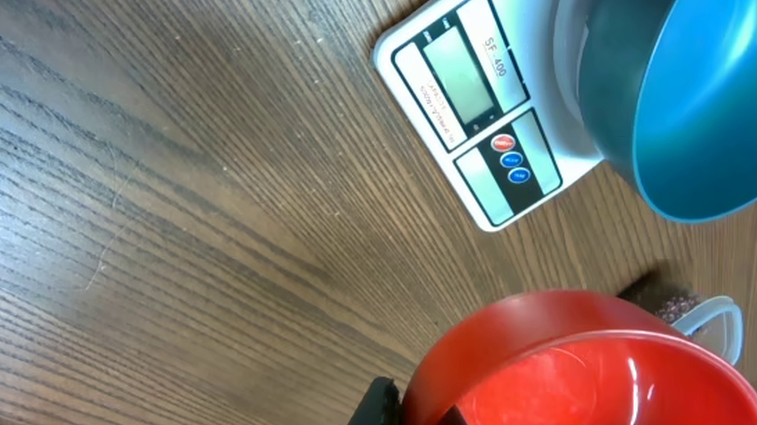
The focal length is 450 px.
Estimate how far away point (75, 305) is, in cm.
23.9
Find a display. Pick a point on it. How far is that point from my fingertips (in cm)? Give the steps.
Where the fingertips would meet: at (411, 402), depth ≈ 9.5 cm
Display: at (456, 69), depth ≈ 23.2 cm
Forward = object depth - fingertip depth = 23.2 - 9.5 = 13.7 cm
Right of the fingertips ≈ 2.2 cm
Down from the fingertips ≈ -12.3 cm
Total distance = sqrt(forward^2 + right^2 + down^2) = sqrt(13.7^2 + 2.2^2 + (-12.3)^2) = 18.5 cm
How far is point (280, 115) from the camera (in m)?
0.228
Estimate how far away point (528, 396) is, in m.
0.101
